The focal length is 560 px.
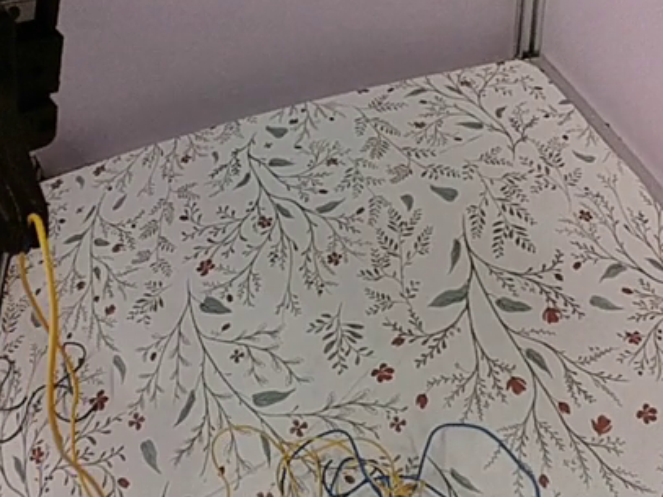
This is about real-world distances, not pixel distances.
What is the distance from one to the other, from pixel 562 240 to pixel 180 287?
365 millimetres

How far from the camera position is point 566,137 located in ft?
1.91

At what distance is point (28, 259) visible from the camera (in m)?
0.58

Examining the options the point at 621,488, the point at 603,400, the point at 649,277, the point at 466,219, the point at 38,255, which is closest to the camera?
the point at 621,488

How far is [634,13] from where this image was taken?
0.50 metres

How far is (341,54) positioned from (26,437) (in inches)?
23.23

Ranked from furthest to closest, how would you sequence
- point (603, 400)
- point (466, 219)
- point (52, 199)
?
point (52, 199) → point (466, 219) → point (603, 400)

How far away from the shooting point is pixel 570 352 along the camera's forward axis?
0.41 metres

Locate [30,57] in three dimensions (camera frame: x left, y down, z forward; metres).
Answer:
(0.119, -0.074, 0.188)

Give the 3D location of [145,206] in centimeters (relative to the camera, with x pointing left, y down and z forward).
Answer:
(21.0, -4.8, 60.6)

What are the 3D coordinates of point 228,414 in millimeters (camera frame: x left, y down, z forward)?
(84, 131, 425)

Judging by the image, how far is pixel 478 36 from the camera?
73.4 centimetres

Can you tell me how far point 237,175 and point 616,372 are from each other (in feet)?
1.44

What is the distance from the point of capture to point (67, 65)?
646 millimetres

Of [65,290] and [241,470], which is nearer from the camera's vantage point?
[241,470]

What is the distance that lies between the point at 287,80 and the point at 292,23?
8.5 centimetres

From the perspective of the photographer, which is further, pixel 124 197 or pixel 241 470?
pixel 124 197

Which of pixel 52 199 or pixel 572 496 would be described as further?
pixel 52 199

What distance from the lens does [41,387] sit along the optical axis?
46.0 cm

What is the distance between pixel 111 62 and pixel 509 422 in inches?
24.53

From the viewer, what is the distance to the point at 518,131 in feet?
1.98

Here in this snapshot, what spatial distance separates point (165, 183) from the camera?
0.63m

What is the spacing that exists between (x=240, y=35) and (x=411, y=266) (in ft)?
1.28
